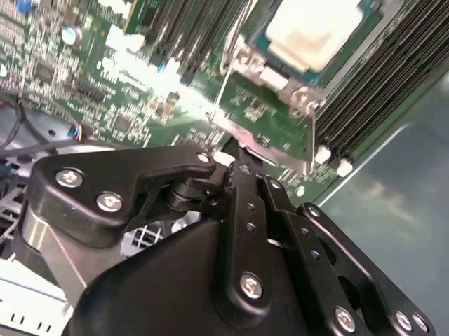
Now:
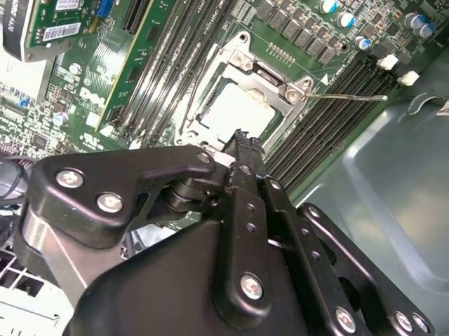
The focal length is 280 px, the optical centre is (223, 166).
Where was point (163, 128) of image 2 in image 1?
[207, 48]
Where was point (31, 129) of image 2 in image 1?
[34, 54]
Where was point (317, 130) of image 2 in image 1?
[413, 45]
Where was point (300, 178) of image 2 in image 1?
[379, 118]
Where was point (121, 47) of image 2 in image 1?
out of view
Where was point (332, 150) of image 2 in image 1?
[429, 74]
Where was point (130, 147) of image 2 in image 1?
[166, 68]
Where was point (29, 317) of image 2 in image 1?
[35, 298]
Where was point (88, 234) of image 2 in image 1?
on the gripper
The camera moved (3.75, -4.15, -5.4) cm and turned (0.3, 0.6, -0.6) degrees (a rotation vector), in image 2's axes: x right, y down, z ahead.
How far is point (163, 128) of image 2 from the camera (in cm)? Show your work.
Same point in image 1: (207, 48)
Lens distortion: small
With the camera's turn undone = (207, 48) rotated by (-0.3, -0.6, 0.6) degrees = (205, 49)
Parallax in y = 49 - 128 = -79 px
Pixels from centre = 49 - 166 = -117 px
Depth = (focal length * move down - pixels from centre * move ahead) / parallax = (280 * (-4.15) - (-117) * (-5.4)) / (-79) = (-1162 - 631.8) / (-79) = -1793.8 / (-79) = 22.7 cm
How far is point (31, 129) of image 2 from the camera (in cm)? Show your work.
Same point in image 1: (34, 54)
Lens distortion: small
With the camera's turn undone = (34, 54) rotated by (-0.3, -0.6, 0.6) degrees = (31, 53)
Parallax in y = 53 - 129 = -76 px
Pixels from centre = 53 - 166 = -113 px
Depth = (focal length * move down - pixels from centre * move ahead) / parallax = (280 * (-4.15) - (-113) * (-5.4)) / (-76) = (-1162 - 610.2) / (-76) = -1772.2 / (-76) = 23.3 cm
